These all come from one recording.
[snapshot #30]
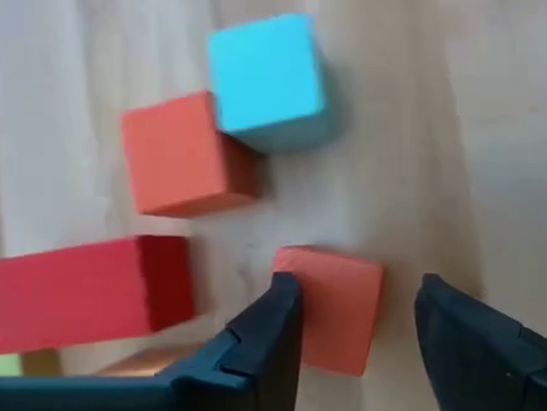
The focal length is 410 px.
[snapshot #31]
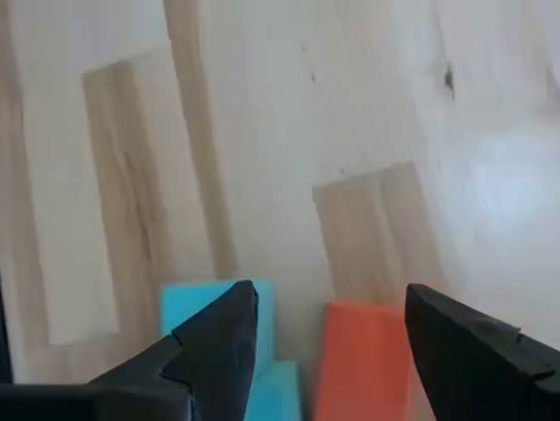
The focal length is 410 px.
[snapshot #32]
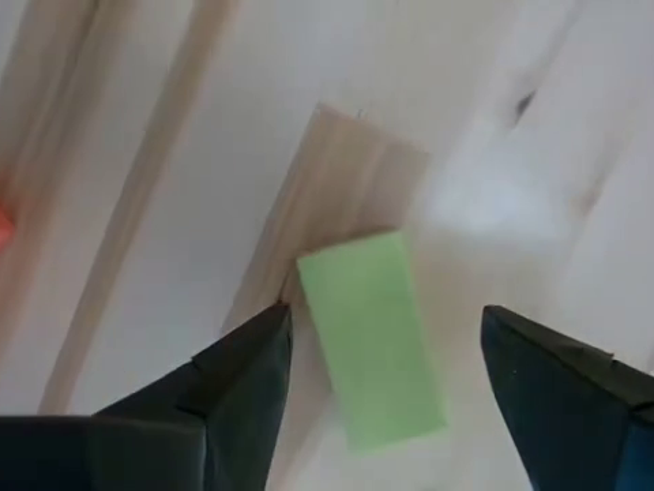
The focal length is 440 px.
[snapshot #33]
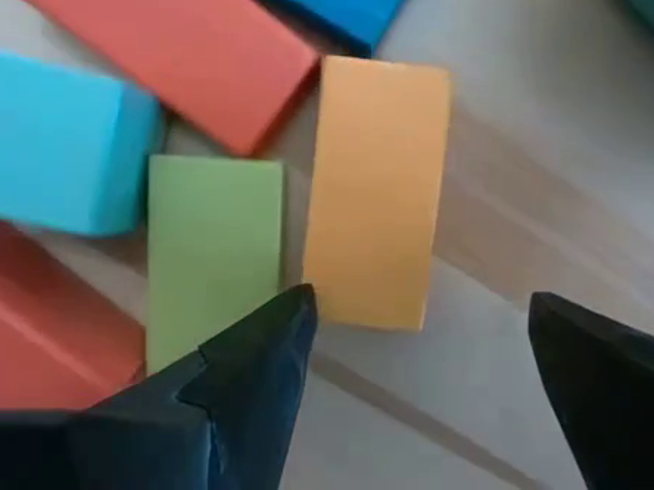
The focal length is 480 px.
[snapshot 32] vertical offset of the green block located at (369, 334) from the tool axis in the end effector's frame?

12 mm down

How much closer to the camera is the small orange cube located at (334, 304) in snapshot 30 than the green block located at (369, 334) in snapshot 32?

23 mm

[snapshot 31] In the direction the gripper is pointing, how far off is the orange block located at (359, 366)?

7 mm

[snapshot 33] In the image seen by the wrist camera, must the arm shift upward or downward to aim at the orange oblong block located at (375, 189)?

up

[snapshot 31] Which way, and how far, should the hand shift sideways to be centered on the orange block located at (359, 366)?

9 mm to the right

